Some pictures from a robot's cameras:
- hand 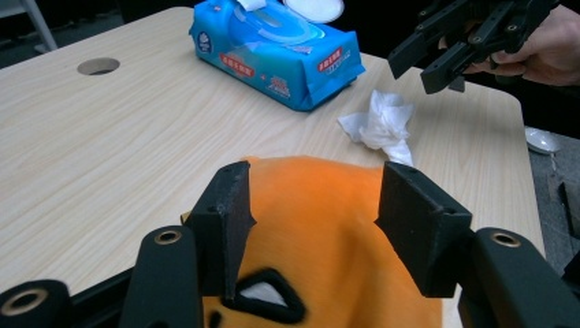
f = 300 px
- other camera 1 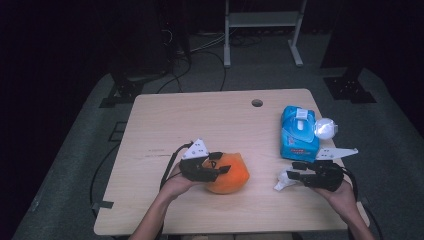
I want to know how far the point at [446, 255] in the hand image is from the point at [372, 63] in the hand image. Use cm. 42.0 centimetres.
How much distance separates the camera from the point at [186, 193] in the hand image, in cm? 24.9 centimetres.
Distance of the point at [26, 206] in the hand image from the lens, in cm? 22.8 centimetres.
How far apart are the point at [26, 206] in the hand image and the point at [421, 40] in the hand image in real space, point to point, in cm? 35.8 centimetres.
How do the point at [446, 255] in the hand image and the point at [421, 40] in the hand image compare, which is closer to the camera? The point at [446, 255] in the hand image.
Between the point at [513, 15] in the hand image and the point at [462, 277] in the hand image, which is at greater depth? The point at [513, 15] in the hand image.
